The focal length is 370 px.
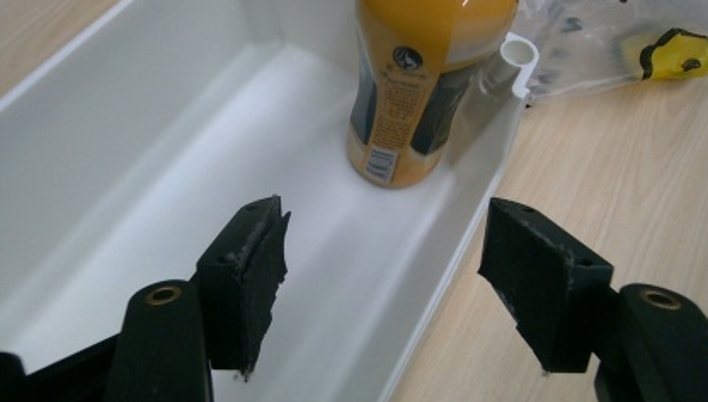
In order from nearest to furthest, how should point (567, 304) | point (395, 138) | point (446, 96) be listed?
point (567, 304) < point (446, 96) < point (395, 138)

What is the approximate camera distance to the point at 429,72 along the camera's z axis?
0.443 ft

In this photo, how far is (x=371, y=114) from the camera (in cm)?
18.0

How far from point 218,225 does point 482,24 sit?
0.177 m

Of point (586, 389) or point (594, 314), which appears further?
point (586, 389)

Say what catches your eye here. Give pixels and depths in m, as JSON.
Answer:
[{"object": "bottle", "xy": [416, 89], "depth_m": 0.146}, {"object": "tray", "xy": [470, 205], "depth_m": 0.211}]

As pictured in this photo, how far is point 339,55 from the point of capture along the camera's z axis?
25.5 cm

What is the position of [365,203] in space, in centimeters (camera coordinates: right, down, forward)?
(0.7, 0.2, 23.2)

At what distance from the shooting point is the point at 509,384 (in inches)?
7.67

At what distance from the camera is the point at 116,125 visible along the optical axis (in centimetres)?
20.7

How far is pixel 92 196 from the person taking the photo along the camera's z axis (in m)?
0.216

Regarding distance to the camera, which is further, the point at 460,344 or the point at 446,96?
the point at 460,344

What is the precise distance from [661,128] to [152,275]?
0.350 metres

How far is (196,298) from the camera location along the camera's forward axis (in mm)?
64

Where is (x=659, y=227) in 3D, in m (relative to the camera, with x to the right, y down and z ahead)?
(0.192, 0.017, 0.232)

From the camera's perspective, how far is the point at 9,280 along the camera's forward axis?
7.74 inches

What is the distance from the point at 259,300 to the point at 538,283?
0.059 m

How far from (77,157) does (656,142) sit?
365mm
